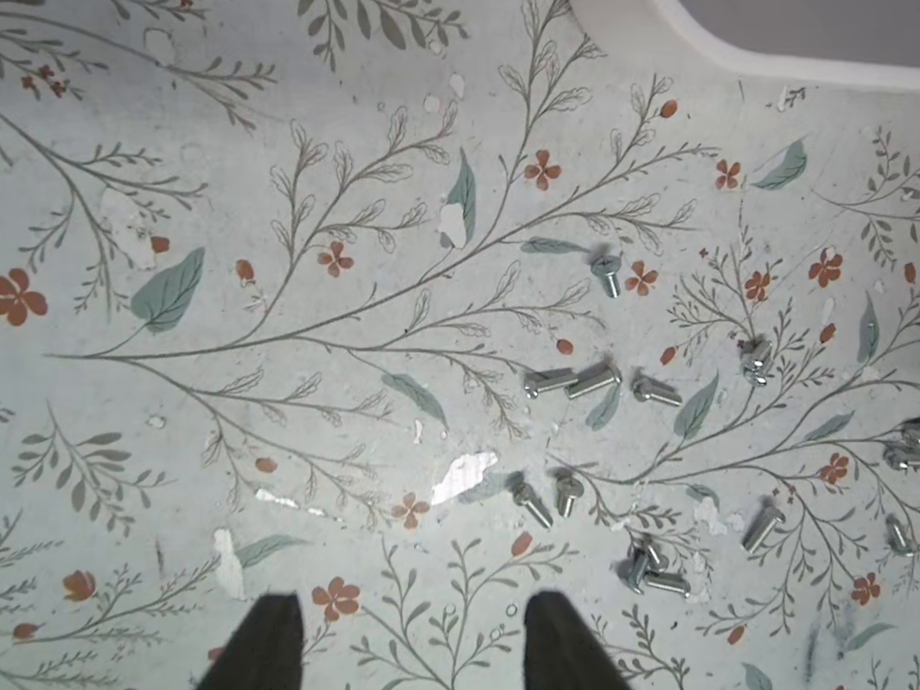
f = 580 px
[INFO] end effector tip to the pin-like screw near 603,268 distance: 6.3 in
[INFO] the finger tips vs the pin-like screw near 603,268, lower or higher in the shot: lower
